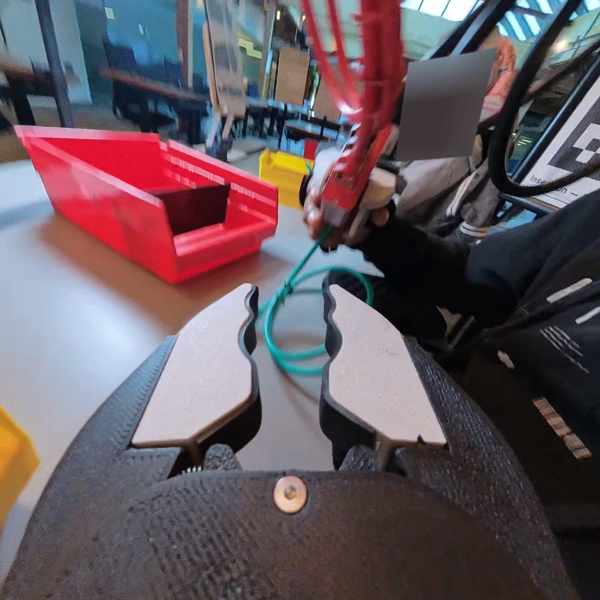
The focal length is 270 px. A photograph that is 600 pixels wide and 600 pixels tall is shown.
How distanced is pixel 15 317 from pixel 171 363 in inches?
11.02

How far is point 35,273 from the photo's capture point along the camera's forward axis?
298 mm

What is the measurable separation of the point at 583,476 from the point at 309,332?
24.2 centimetres

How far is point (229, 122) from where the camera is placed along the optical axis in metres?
1.19

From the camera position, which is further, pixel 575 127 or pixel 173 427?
pixel 575 127

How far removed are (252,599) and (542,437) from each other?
0.27m

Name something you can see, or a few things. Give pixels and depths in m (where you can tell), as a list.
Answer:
- red bin (149, 196): 0.280 m
- switch (350, 178): 0.173 m
- green ethernet cord (283, 337)

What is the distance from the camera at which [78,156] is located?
413 mm

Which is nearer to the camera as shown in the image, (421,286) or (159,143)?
(421,286)

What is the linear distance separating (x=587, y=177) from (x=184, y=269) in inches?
28.64

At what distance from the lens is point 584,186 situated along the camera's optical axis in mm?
538

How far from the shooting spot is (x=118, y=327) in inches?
10.52

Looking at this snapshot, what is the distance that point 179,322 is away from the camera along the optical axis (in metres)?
0.29

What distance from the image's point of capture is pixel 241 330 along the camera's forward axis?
9.5 cm

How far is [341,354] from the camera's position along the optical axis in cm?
8.7

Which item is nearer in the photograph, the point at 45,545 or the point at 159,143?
the point at 45,545

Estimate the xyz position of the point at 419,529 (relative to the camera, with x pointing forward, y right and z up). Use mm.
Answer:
(45, 20, -38)

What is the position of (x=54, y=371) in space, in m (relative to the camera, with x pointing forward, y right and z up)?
(0.215, -0.200, -0.059)
